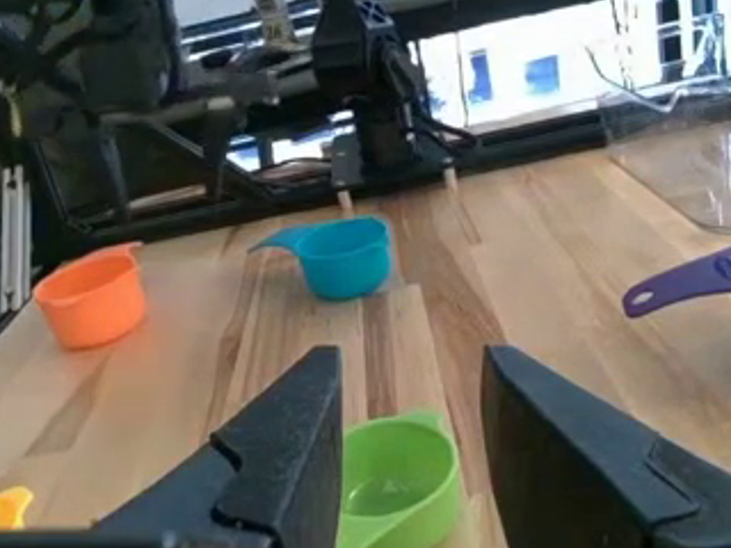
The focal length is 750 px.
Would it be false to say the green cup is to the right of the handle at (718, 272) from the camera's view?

yes

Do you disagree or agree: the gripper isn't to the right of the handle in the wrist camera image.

agree

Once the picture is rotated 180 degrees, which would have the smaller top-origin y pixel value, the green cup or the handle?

the green cup

